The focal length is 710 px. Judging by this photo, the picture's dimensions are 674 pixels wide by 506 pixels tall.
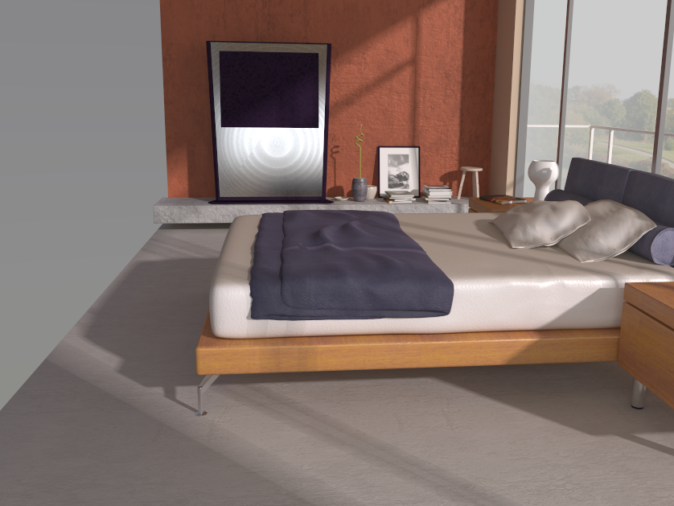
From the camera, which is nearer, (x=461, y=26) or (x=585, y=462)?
(x=585, y=462)

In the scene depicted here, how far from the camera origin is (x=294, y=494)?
8.23ft

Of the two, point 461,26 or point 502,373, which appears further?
point 461,26

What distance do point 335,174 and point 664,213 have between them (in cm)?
445

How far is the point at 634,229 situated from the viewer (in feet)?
11.6

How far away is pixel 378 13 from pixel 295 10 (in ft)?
2.81

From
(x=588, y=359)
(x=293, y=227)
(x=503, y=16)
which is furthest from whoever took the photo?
(x=503, y=16)

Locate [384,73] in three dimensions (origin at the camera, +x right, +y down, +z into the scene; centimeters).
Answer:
(50, -190, 750)

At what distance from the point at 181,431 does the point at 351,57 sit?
17.4ft

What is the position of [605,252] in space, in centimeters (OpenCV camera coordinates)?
(134, 0, 352)

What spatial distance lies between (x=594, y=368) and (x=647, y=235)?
73 cm

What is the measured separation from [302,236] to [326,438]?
1.31 metres

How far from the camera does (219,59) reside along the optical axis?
6958mm

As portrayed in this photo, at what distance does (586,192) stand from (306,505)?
9.87ft

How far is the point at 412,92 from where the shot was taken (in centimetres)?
757

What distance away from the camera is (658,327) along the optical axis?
112 inches

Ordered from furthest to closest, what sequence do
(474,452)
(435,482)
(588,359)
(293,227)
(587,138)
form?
(587,138) → (293,227) → (588,359) → (474,452) → (435,482)

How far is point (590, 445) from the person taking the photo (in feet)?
9.31

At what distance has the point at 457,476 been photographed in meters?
2.61

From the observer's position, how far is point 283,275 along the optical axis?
123 inches

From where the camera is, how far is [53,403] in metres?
3.24

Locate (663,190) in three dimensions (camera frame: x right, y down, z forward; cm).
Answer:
(172, -33, 368)

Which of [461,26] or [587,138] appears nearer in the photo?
[461,26]
